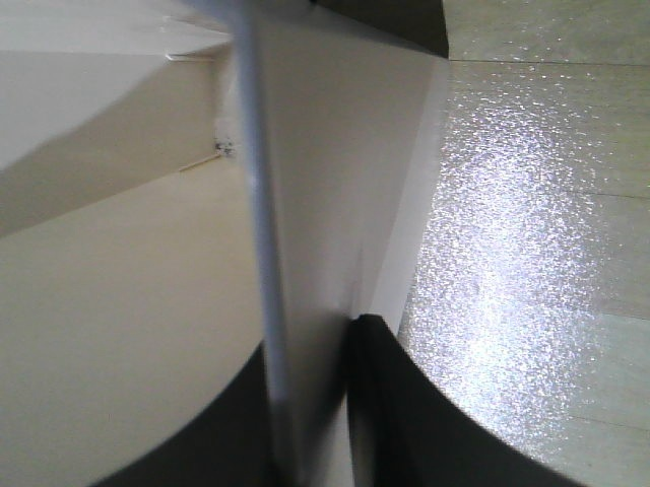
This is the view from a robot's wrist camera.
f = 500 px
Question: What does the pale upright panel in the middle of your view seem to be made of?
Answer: Probably plastic

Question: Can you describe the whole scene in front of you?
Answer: A pale, thin-edged panel, like the side of a box or bin, runs up the middle of the view very close to the camera. To its left are plain beige and grey surfaces, and to its right is a greyish surface with thin lines and a bright, speckled reflection. Blurry dark shapes show at the bottom, and something black is cut off at the top.

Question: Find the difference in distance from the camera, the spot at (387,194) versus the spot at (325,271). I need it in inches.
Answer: 2.5

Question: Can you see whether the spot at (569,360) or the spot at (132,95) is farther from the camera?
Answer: spot at (569,360)

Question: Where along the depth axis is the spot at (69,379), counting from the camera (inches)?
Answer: 8.7

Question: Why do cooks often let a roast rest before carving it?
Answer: Resting helps the meat hold on to its juices when it is cut.

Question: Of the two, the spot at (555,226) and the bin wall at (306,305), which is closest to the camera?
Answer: bin wall at (306,305)

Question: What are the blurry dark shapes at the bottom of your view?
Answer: Probably your gripper's fingers

